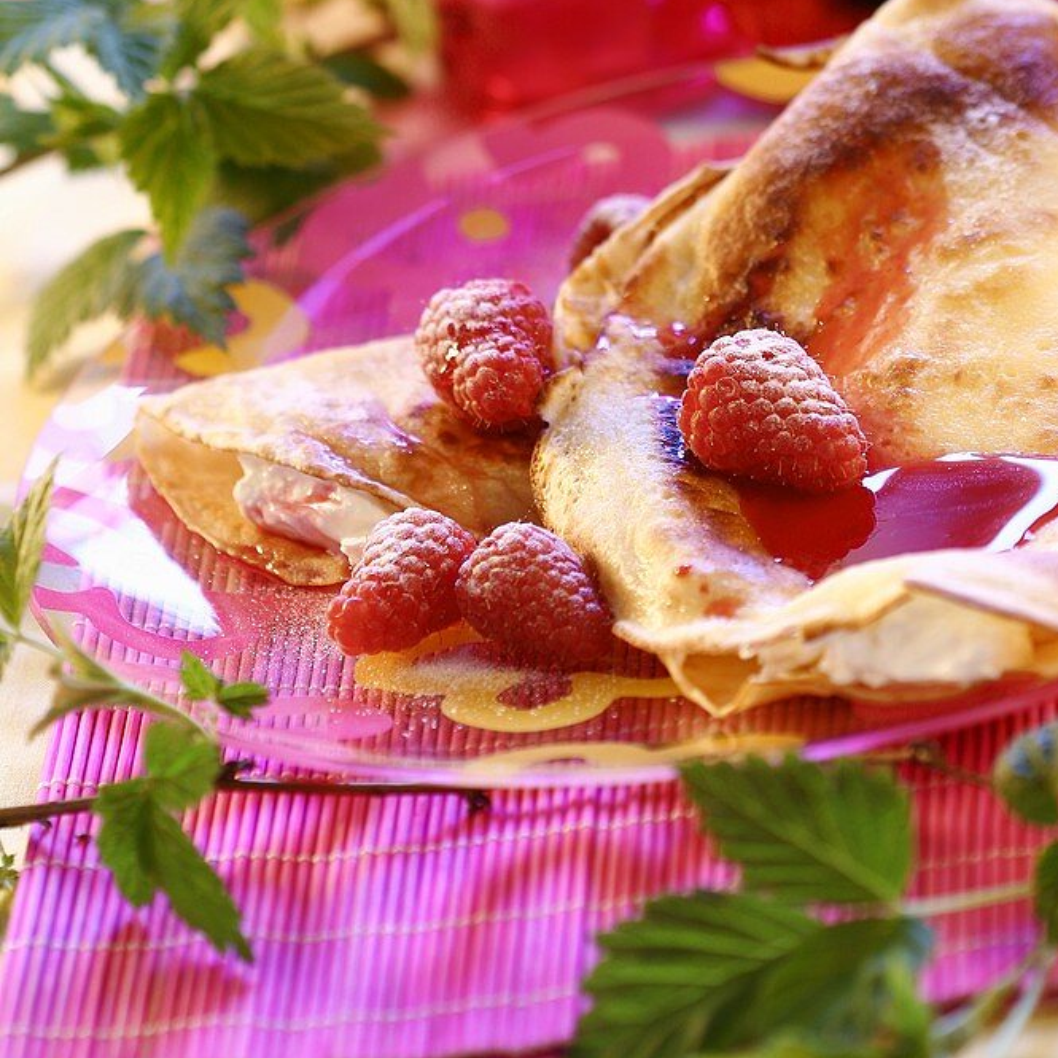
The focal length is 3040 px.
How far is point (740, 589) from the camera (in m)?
0.34
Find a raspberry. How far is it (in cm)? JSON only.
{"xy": [770, 416], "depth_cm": 34.5}
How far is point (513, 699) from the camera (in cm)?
34.5
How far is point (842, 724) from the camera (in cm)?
32.8
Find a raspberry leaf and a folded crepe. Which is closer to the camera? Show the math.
Raspberry leaf: at (715, 980), depth ≈ 30.5 cm
Folded crepe: at (901, 328), depth ≈ 36.7 cm
Depths: 30.5 < 36.7
Closer: raspberry leaf
